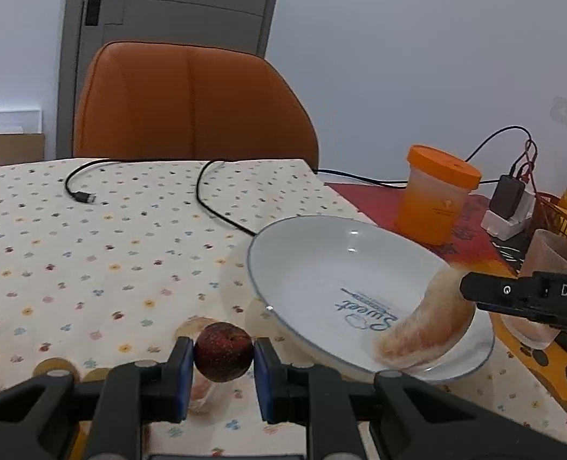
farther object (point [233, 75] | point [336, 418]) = Point [233, 75]
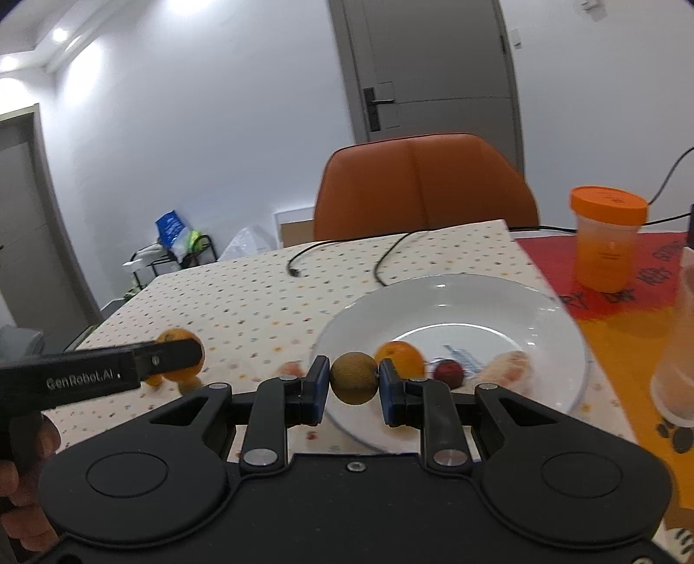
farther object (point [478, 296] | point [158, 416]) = Point [478, 296]
